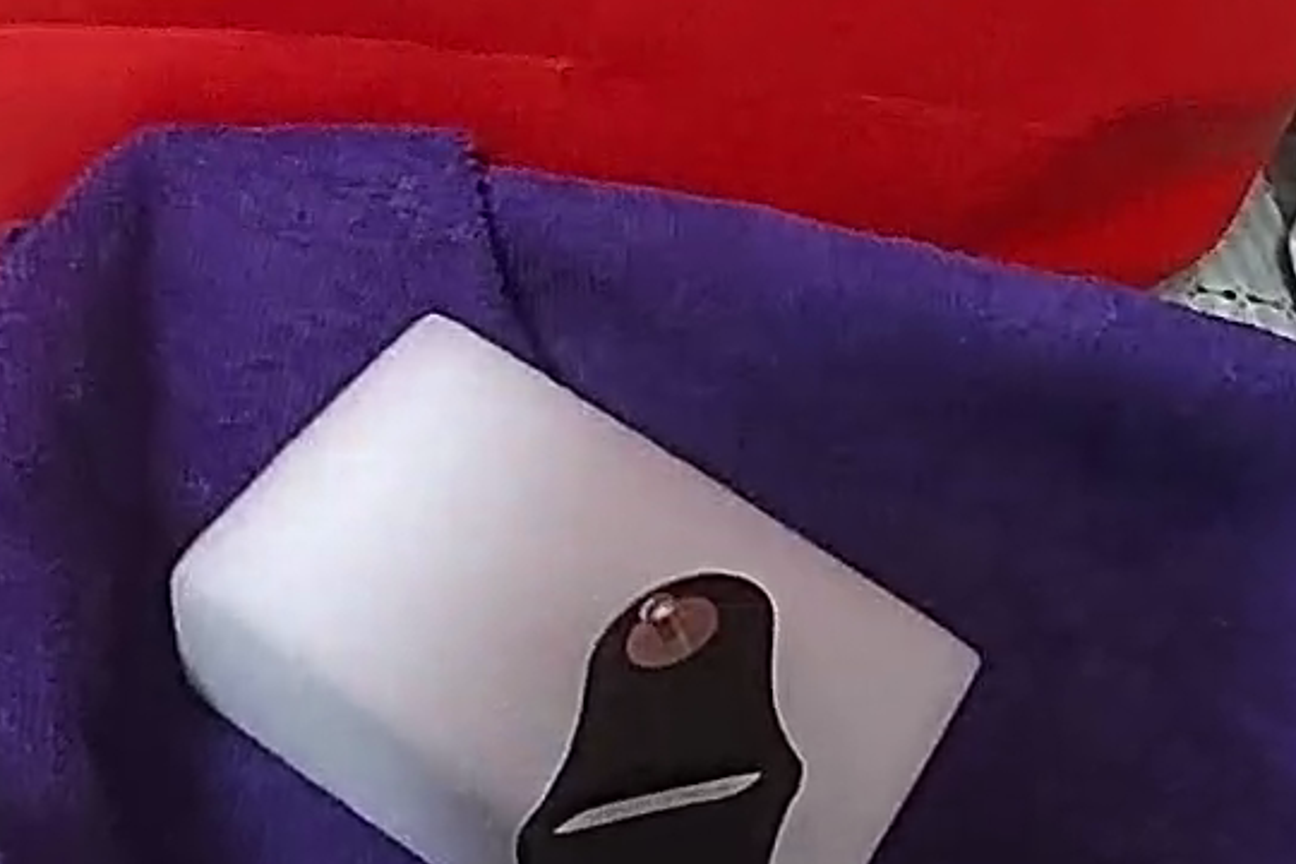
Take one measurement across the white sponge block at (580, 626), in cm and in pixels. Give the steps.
Real size ≈ 5.3 cm
Edges: (429, 861), (686, 464)
Size in pixels = √((686 − 429)² + (861 − 464)²) = 473 px
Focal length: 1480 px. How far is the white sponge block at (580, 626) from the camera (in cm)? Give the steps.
Distance from the camera = focal length × real size / size in pixels = 1480 × 5.3 / 473 = 16.6 cm
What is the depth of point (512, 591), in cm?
15.8
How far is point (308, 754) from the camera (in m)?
0.17
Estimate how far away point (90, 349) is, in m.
0.16
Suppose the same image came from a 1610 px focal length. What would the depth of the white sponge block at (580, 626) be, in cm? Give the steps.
Distance from the camera = focal length × real size / size in pixels = 1610 × 5.3 / 473 = 18.0 cm
